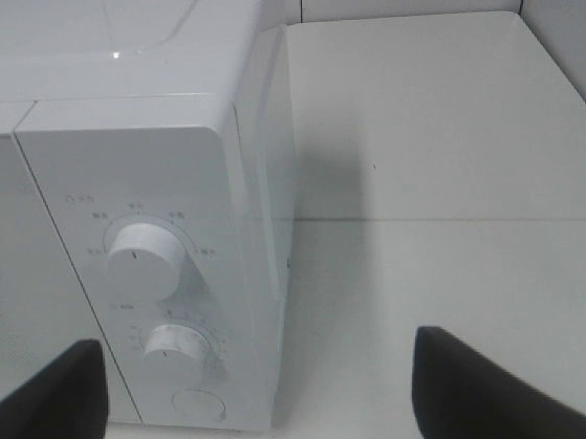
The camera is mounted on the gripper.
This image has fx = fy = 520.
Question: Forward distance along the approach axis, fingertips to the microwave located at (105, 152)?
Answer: Approx. 122 millimeters.

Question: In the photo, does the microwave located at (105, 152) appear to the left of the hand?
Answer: Yes.

